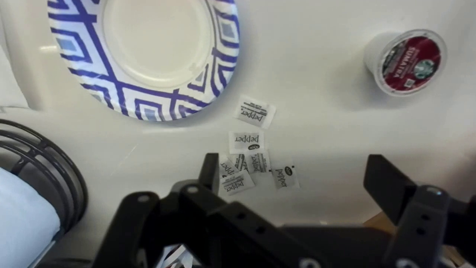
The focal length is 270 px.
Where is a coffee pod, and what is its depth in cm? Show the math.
Position in the image: (407, 67)
Edge pixels: (403, 32), (408, 95)
Size in the image = √((408 - 403)² + (95 - 32)²) = 63 px
Actual size ≈ 4.9 cm
Depth = focal length × actual size / size in the image = 270 × 4.9 / 63 = 21.0 cm
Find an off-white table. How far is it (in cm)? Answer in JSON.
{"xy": [319, 127], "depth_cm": 27.9}
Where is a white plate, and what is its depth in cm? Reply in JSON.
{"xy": [160, 41], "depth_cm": 24.8}
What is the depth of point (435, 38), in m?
0.20
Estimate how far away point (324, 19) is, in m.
0.23
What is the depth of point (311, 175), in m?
0.31
